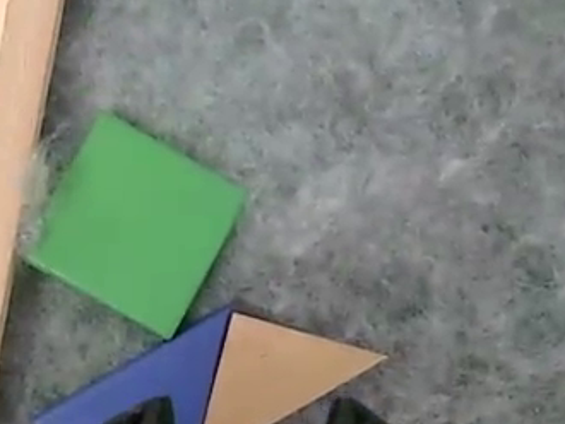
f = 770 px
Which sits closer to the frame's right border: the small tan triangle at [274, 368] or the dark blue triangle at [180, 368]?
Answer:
the small tan triangle
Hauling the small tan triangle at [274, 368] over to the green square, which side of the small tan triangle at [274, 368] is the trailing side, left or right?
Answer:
right
